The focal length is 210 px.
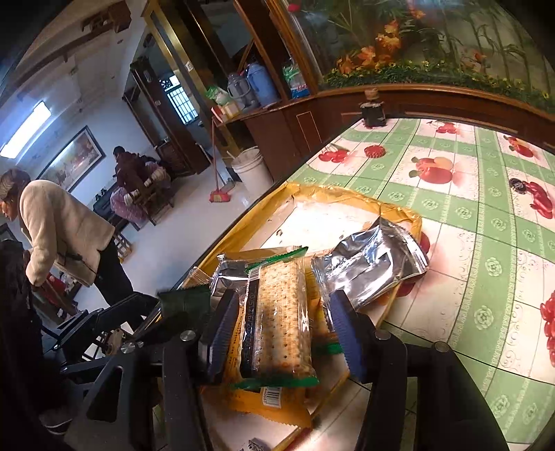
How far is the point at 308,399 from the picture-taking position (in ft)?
0.408

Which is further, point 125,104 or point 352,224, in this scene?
point 125,104

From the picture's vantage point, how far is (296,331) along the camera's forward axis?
119 mm

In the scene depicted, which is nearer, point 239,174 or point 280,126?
point 280,126

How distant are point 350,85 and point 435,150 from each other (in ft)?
3.332

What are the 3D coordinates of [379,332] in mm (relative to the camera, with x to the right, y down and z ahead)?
(38, 37, 73)

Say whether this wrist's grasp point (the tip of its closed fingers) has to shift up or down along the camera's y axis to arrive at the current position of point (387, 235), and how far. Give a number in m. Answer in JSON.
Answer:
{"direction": "up", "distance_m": 0.039}

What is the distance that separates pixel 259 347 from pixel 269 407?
1.83 inches

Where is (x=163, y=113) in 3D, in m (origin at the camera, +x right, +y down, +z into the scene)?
(-1.989, -2.087, 2.688)

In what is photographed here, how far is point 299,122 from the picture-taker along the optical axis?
4.203 feet

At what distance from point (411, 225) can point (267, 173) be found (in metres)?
1.839

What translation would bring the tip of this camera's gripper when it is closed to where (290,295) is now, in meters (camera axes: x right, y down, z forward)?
(0.004, 0.002, 0.011)

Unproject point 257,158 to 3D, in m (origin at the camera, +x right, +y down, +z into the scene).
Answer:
(-0.224, -0.712, 1.789)

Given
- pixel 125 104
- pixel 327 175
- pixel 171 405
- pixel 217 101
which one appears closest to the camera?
pixel 171 405

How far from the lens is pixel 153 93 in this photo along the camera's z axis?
2410 mm

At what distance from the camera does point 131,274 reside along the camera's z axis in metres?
2.040

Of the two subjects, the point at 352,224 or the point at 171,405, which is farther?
the point at 352,224

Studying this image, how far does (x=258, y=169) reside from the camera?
184.5cm

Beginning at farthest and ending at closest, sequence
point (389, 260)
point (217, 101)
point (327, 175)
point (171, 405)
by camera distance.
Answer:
point (217, 101) > point (327, 175) > point (389, 260) > point (171, 405)

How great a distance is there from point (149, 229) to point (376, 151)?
3.177m

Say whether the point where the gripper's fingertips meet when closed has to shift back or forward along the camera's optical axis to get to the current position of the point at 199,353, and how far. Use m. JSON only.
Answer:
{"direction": "back", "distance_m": 0.059}

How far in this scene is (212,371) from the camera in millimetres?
66

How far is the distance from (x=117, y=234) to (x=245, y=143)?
2315 millimetres

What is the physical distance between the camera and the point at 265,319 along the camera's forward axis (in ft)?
0.447

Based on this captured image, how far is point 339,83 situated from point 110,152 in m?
4.748

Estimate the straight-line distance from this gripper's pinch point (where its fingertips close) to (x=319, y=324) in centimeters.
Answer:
4.6

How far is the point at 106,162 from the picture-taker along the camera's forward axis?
3244mm
